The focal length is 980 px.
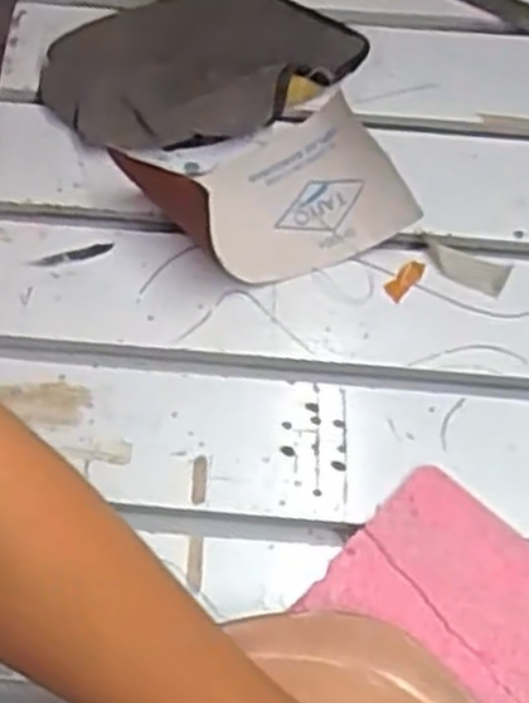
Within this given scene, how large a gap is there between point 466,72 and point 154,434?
37.3cm

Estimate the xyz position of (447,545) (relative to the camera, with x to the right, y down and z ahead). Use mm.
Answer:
(103, 110, 584)

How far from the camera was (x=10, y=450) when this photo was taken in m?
0.344

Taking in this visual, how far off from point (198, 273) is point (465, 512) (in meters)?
0.223

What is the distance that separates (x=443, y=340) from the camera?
25.71 inches

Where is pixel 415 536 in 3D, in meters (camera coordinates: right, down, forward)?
(0.085, 0.106, 0.585)

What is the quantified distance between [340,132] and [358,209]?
0.055m

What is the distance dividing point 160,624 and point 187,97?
1.353 feet

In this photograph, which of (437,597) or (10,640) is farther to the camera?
(437,597)

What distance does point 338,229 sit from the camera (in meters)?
0.670

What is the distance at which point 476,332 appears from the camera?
0.657m

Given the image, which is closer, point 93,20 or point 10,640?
point 10,640

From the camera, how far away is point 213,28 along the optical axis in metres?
0.725

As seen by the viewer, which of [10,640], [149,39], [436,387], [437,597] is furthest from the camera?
[149,39]

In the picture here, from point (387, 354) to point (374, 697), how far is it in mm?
225

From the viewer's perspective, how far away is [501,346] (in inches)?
25.77

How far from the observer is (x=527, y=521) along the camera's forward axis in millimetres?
601

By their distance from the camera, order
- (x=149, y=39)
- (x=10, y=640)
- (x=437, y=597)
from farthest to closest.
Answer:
1. (x=149, y=39)
2. (x=437, y=597)
3. (x=10, y=640)

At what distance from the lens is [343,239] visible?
67.0cm

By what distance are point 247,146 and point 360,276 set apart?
127 millimetres

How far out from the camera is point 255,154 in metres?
0.692

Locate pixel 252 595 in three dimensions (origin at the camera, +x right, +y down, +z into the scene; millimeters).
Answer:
(-8, 137, 565)
